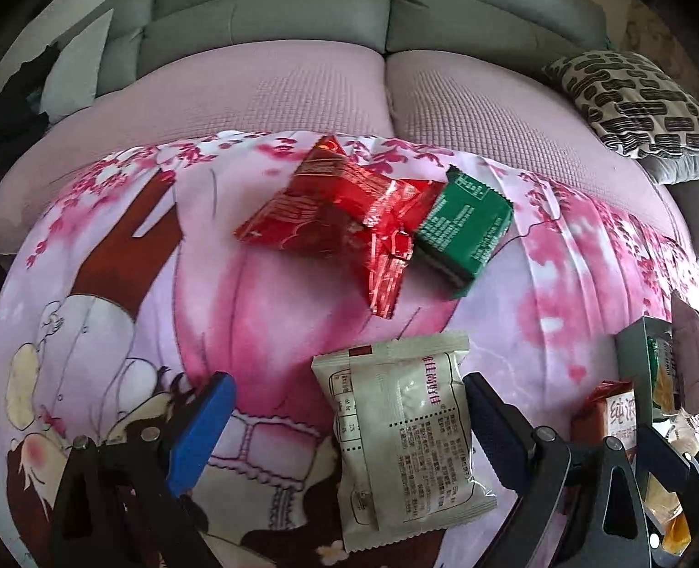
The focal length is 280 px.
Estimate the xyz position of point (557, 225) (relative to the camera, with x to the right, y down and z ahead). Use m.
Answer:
(0.161, -0.047, 0.170)

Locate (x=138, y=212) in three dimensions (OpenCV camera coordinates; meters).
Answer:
(-0.144, -0.051, 0.148)

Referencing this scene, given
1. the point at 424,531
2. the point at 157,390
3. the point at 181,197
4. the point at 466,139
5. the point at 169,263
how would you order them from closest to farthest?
the point at 424,531
the point at 157,390
the point at 169,263
the point at 181,197
the point at 466,139

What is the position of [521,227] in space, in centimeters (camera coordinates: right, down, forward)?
(11.7, -3.9, 16.2)

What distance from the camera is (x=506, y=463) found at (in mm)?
65

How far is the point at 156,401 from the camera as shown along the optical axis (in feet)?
0.31

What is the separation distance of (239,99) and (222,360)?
32.2 cm

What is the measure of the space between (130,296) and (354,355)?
119 mm

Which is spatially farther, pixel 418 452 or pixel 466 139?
pixel 466 139

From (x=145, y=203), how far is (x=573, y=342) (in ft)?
0.95

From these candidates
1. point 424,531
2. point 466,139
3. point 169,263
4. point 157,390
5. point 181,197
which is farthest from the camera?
point 466,139

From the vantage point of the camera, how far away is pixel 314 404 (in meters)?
0.11

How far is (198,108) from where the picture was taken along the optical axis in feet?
0.88

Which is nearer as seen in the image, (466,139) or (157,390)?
(157,390)

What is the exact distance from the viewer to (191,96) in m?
0.29

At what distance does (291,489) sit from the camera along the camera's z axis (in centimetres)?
8.8

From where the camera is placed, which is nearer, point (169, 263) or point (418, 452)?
point (418, 452)

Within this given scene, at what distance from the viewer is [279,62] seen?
1.180 feet

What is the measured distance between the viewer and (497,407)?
7.9cm

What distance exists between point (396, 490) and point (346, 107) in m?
0.34

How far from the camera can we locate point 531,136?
253 millimetres

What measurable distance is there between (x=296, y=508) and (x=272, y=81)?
17.42 inches

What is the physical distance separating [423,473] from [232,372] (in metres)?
0.09
